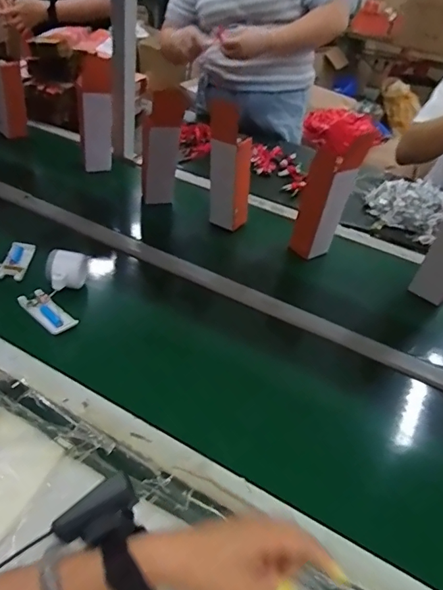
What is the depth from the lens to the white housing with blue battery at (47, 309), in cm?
68.2
